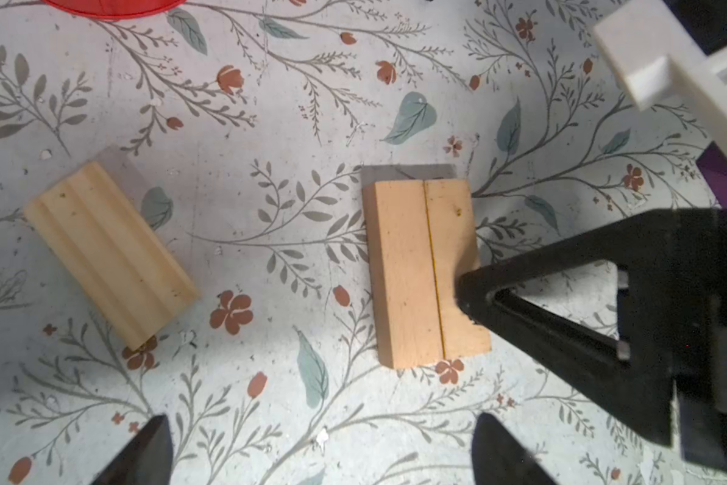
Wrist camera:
Q: Which of the purple block at [726, 183] or the grooved block at [109, 256] could the wrist camera touch with a shorter straight move?
A: the grooved block
Q: If the purple block at [726, 183] and the grooved block at [109, 256] traded places, would the grooved block at [109, 256] then be on the right or left of the purple block at [726, 183] in the photo?
A: right
Q: If the camera faces along -z, as in OpenGL, which would have the smaller z coordinate, the grooved block at [109, 256] or the purple block at [726, 183]?
A: the purple block
Q: When packing items in order from the camera's right side to its left side, would the gripper be packed before the grooved block at [109, 256]?
A: yes
